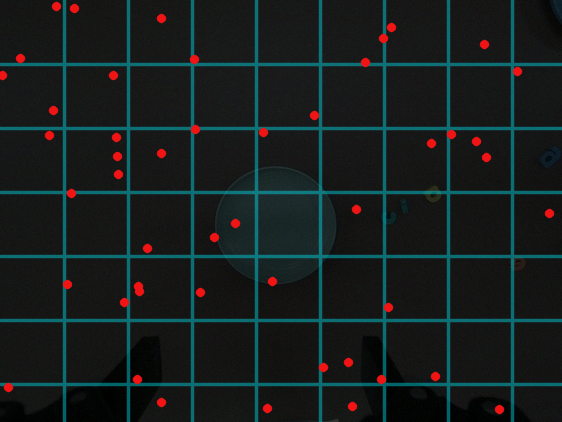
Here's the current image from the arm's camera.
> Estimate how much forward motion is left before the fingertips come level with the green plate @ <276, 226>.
approximately 41.4 centimetres
